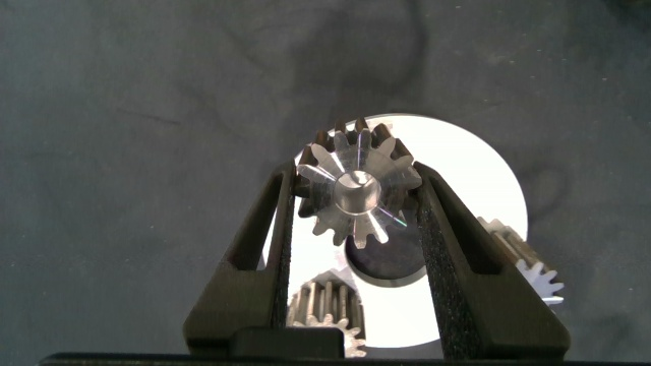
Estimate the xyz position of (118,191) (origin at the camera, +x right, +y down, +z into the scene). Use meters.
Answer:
(-0.108, 0.005, 0.172)

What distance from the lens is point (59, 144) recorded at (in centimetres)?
16.4

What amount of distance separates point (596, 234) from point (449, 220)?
13.6 cm

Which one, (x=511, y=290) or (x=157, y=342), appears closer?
(x=511, y=290)

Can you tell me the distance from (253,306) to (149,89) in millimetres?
129

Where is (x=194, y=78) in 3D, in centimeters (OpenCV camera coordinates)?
(-6.0, -4.8, 15.1)

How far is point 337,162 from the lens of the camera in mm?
105

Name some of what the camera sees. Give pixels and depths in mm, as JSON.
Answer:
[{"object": "larger gear", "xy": [355, 191], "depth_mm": 108}]

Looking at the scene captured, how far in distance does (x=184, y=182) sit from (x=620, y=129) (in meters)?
0.216

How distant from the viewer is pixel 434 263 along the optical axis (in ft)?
0.314

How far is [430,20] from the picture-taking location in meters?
0.142

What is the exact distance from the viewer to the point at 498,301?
7.0cm

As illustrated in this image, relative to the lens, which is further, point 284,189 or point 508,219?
point 508,219

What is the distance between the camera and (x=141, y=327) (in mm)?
203

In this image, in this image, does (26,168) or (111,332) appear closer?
(26,168)

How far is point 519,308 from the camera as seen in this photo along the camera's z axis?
6.8 cm

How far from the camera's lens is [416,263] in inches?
7.14

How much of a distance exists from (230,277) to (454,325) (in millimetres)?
54
